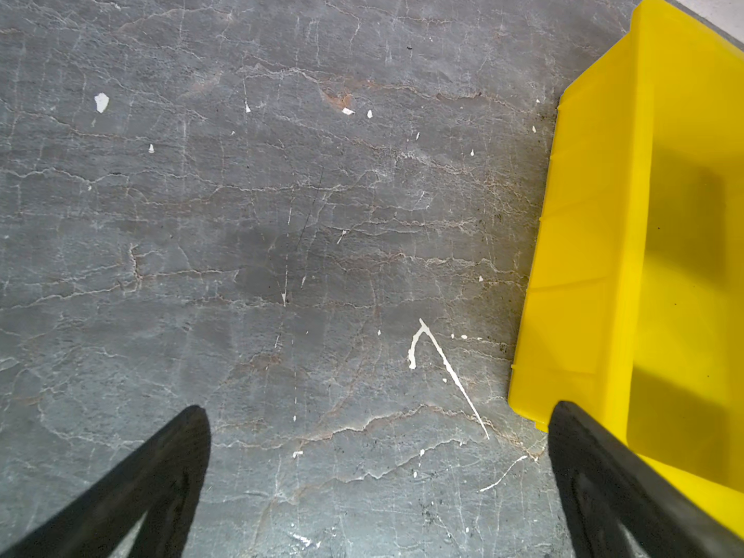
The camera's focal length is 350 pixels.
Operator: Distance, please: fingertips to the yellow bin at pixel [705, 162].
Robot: My estimate: 34.4 cm.
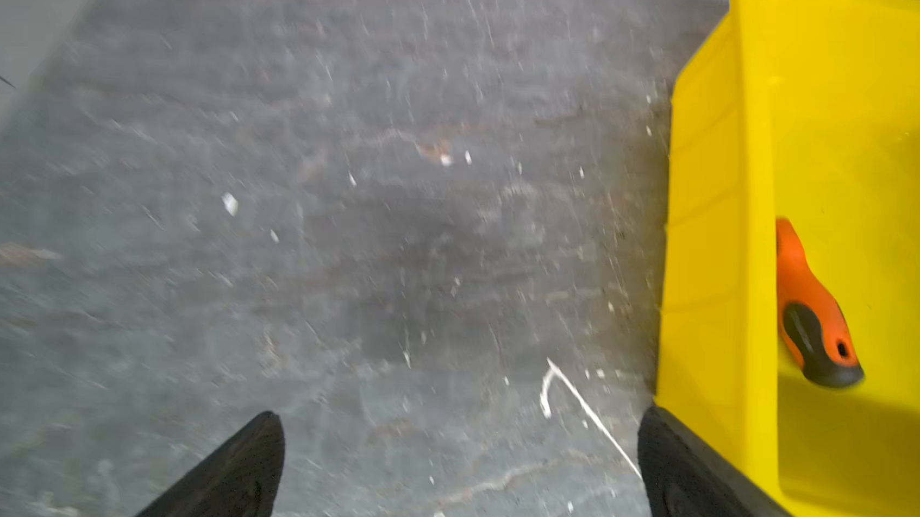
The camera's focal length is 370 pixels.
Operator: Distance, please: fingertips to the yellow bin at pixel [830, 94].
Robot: My estimate: 31.8 cm.
